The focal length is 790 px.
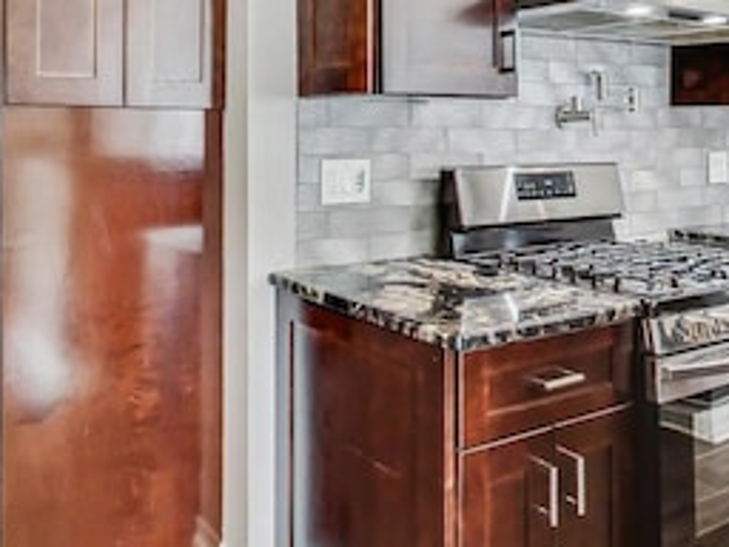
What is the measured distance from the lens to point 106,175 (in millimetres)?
1959

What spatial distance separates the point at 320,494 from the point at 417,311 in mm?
594

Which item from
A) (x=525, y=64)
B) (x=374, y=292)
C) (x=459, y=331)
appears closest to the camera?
(x=459, y=331)

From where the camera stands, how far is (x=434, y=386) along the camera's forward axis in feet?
5.44

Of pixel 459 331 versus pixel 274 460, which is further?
pixel 274 460

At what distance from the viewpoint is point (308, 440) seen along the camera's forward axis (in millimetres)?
2093

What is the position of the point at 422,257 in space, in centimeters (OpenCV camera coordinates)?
(15, -6, 241)

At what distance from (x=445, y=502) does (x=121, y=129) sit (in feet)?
3.81

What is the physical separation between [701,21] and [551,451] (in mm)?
1414

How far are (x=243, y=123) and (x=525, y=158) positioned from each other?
1.06 metres

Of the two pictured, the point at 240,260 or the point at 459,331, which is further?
the point at 240,260

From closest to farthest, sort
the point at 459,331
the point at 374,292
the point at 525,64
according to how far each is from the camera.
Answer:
the point at 459,331, the point at 374,292, the point at 525,64

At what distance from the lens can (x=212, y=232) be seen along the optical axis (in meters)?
2.16

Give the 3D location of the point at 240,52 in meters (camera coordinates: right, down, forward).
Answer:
(-0.33, -0.58, 2.00)

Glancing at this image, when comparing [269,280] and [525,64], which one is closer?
[269,280]

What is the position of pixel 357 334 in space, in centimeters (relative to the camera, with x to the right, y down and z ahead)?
(-3, 13, 188)

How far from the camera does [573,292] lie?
2018 millimetres

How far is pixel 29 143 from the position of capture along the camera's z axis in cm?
182

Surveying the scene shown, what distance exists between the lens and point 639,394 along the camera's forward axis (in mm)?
1954

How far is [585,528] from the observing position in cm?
190

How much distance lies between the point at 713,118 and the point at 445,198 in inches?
58.1

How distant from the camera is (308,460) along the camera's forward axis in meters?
2.10

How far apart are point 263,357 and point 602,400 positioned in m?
0.81
